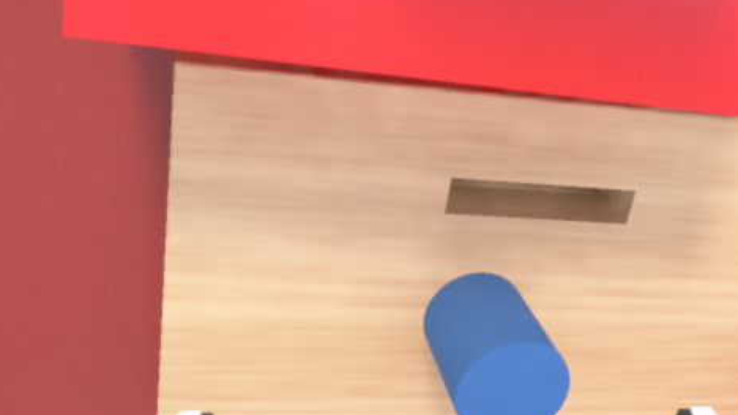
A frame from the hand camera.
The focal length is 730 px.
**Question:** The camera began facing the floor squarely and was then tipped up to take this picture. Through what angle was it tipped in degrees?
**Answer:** 27°

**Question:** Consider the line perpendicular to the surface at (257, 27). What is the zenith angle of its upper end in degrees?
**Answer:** 0°

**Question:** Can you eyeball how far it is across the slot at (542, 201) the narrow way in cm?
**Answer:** 0.9 centimeters

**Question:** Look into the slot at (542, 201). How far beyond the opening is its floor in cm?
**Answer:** 1.8 centimeters

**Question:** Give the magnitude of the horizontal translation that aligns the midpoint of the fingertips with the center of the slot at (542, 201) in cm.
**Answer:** 4.0 centimeters

